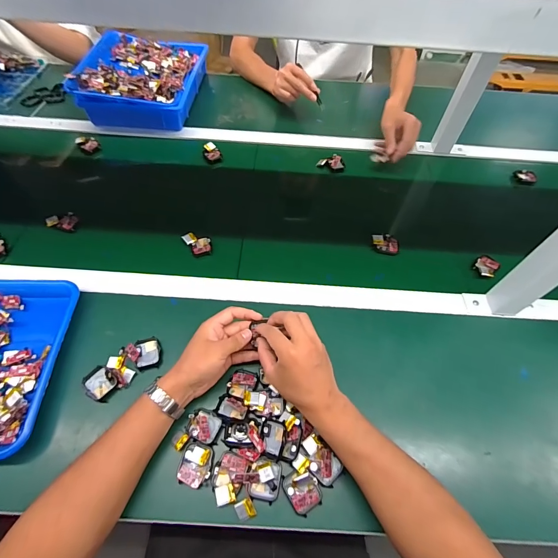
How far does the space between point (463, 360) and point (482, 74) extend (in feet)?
1.778

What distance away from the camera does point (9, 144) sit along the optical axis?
873 mm

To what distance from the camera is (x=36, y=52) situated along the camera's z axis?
979 mm

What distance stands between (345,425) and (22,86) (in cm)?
112.0

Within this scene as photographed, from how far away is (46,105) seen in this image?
31.90 inches

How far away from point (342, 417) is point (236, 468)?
0.146m

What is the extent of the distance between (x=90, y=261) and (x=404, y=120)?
0.703 metres

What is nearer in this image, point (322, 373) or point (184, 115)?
point (322, 373)

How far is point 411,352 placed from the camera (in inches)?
19.78

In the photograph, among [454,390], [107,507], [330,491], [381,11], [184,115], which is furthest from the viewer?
[184,115]

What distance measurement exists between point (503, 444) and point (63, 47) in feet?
4.113

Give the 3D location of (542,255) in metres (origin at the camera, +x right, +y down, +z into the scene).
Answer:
(0.356, -0.032, 0.439)

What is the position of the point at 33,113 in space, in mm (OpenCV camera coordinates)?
(-598, -403, 790)

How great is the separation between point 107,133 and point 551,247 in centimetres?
89.2

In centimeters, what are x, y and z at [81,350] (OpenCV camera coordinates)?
(-28.9, 10.5, 47.5)

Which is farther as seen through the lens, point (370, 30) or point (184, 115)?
point (184, 115)

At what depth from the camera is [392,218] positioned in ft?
3.165

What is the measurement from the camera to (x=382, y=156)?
28.46 inches

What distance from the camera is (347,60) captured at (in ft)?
3.241

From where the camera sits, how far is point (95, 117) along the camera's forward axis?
2.420 feet

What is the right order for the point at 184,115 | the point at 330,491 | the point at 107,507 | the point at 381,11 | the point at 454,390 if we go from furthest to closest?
1. the point at 184,115
2. the point at 454,390
3. the point at 330,491
4. the point at 107,507
5. the point at 381,11

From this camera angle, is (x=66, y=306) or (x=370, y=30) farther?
(x=66, y=306)

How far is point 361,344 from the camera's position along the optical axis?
503 millimetres
